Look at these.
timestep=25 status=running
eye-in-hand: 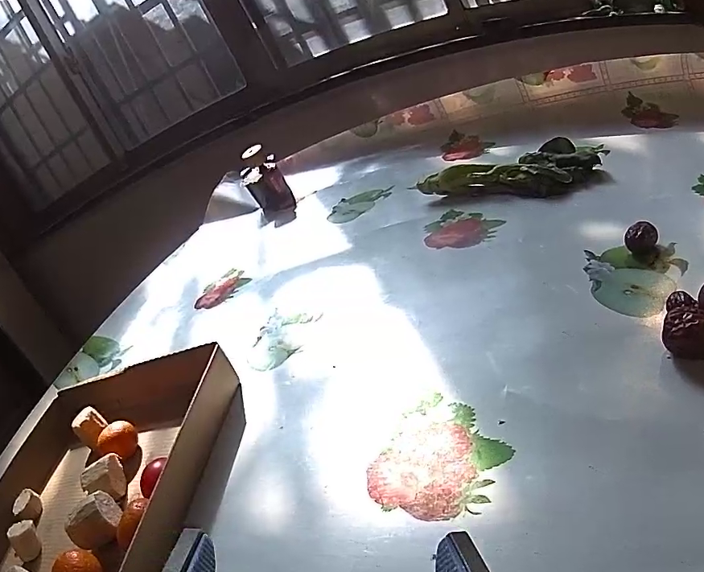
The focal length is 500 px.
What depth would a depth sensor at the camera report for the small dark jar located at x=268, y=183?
roughly 71.9 centimetres
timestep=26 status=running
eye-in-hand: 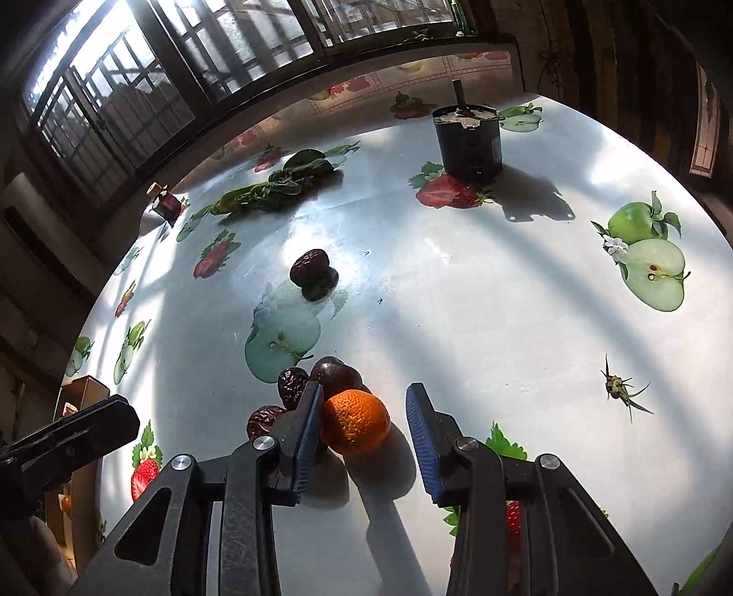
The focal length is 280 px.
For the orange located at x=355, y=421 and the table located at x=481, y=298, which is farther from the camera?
the table
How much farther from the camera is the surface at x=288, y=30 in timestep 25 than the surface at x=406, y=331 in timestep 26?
121.1 centimetres
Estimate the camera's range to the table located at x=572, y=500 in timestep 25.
roughly 17.9 centimetres
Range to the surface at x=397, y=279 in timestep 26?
roughly 17.6 centimetres
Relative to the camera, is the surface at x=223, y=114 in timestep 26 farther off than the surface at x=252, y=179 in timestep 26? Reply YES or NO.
YES
